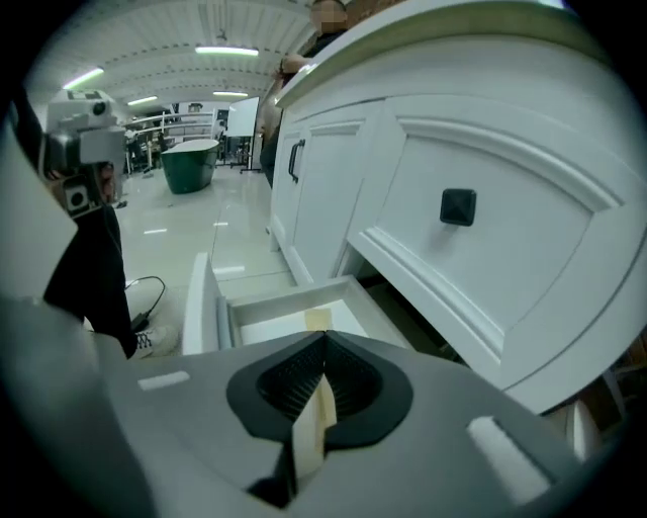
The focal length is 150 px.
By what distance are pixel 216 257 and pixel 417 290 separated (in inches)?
36.82

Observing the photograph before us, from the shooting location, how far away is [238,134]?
100.86 inches

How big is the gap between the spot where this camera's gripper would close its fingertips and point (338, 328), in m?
0.177

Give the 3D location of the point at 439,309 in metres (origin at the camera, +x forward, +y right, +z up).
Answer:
(0.122, 0.109, -0.051)

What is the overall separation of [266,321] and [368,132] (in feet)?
1.094

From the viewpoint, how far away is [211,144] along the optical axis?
5.536ft

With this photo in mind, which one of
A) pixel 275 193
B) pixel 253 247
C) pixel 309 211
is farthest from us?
pixel 253 247

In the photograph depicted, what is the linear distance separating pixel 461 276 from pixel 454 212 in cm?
5.6

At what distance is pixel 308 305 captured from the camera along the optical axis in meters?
0.272

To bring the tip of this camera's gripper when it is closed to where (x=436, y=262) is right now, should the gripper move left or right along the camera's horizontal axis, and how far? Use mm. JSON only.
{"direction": "right", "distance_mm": 115}

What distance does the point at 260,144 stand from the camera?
2.894 metres

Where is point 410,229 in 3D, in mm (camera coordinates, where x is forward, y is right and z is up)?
(150, 92, 29)

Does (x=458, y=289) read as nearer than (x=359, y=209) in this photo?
Yes

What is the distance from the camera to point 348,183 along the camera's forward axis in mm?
232

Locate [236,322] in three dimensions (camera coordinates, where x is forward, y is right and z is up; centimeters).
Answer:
(19.8, -13.3, -9.8)

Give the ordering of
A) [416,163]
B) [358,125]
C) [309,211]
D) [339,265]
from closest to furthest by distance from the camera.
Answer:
[416,163] → [358,125] → [339,265] → [309,211]

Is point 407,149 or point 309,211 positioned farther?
point 309,211

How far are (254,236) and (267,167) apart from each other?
0.465 metres

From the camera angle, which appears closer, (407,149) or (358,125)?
(407,149)

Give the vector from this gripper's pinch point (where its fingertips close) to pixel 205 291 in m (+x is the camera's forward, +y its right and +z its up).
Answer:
(0.028, -0.119, 0.015)

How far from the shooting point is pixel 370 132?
0.564ft

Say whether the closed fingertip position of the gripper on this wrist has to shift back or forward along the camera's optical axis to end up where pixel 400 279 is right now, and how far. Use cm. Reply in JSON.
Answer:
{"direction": "forward", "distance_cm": 5.9}

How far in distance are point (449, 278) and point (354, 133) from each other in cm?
24.3

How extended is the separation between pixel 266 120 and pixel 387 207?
412.5 centimetres

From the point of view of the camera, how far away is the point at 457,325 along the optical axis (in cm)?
10.5

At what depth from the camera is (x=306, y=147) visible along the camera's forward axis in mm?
356

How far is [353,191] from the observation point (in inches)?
8.80
